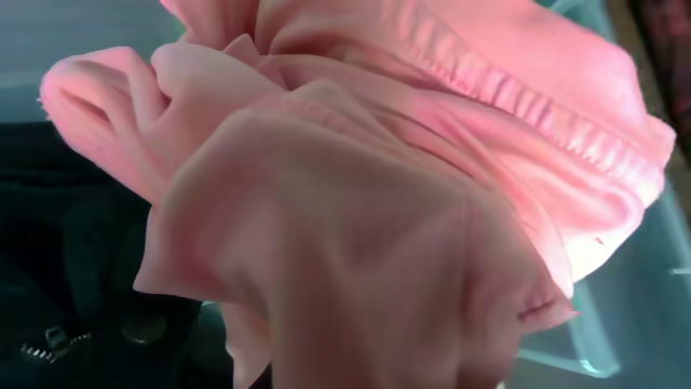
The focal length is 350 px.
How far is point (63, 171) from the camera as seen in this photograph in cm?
14.7

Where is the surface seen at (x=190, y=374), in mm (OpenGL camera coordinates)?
(-72, -82, -159)

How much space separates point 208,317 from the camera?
17.1 centimetres

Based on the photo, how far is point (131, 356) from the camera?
148 mm

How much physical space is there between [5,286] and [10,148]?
5.6cm

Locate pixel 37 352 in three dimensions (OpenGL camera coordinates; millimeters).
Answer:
(-122, -62, -137)

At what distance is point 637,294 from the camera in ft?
0.85

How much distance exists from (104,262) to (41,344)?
1.44 inches

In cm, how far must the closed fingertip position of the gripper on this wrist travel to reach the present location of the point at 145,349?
10.9

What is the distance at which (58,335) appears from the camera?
0.464 feet

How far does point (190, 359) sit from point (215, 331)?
1.6 cm

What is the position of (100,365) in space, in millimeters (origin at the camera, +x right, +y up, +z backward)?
(-102, -70, -143)

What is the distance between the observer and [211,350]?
0.17 meters

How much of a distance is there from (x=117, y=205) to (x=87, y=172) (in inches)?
0.74

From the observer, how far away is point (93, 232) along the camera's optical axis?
0.16 meters

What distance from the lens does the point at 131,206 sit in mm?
164

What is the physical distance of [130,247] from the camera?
162mm

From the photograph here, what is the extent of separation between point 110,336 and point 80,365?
0.045 ft
